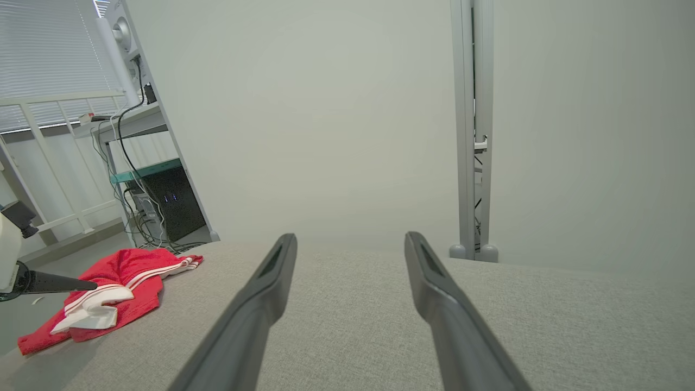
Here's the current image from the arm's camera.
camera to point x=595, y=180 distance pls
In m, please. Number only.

0.496

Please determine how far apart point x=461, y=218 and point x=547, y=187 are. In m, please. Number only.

0.183

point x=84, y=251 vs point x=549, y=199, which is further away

point x=84, y=251

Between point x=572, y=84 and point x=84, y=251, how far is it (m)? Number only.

2.591

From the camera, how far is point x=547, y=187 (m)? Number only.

0.538

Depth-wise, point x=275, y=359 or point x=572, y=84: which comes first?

point x=275, y=359

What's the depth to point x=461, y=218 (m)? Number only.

0.638

